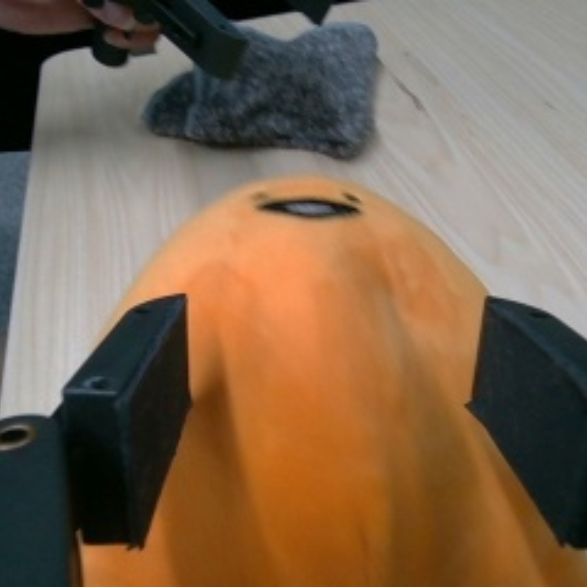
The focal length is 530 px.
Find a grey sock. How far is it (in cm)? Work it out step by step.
Pixel: (277, 84)
Edges: (177, 76), (375, 93)
Apparent size = √((375 - 177)² + (93 - 76)²) = 199 px
True size ≈ 13.3 cm
Depth = focal length · true size / apparent size = 530 · 13.3 / 199 = 35.4 cm
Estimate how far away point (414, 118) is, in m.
0.354
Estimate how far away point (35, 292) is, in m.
0.269
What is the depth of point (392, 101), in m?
0.370
